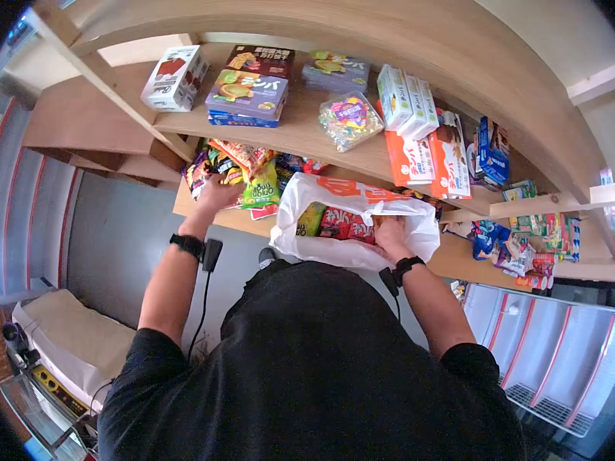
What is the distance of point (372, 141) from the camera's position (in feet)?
1.636

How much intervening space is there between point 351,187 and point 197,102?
1.529 ft

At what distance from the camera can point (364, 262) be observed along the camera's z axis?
21.94 inches

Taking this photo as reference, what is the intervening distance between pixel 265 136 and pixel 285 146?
50 millimetres

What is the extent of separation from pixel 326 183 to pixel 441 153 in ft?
1.004

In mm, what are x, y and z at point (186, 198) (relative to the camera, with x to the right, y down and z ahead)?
(-427, -112, 746)

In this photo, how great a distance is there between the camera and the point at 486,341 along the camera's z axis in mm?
1521

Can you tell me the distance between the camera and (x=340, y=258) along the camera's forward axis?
0.564 m

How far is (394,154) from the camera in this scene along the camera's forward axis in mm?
483

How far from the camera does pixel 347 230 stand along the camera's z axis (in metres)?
0.723

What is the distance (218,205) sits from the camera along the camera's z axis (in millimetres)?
494

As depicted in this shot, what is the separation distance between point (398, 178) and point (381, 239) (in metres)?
0.170

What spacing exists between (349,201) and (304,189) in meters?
0.127

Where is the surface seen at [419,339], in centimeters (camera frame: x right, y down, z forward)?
(27.3, 26.8, 48.6)

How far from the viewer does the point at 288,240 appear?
0.545 m

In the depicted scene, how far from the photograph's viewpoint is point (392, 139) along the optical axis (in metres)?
0.485

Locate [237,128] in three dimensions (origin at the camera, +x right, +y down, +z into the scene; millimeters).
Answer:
(-153, -219, 461)
